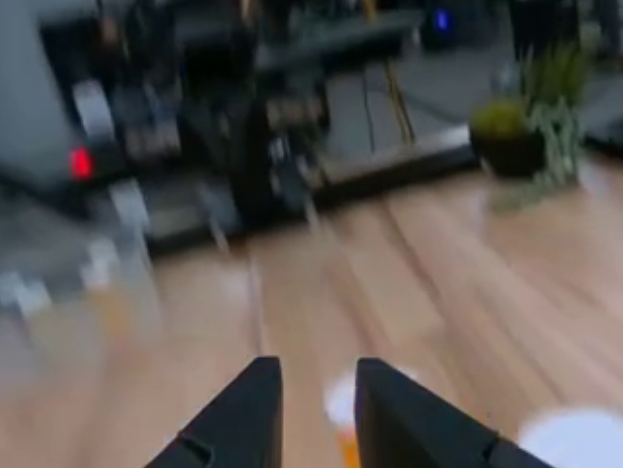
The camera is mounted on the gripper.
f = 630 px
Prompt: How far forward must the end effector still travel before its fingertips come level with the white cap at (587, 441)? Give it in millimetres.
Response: 95

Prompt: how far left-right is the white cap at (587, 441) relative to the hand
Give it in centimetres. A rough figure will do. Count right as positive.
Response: 11

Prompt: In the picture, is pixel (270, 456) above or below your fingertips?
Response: below

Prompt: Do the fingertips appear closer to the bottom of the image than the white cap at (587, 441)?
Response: no

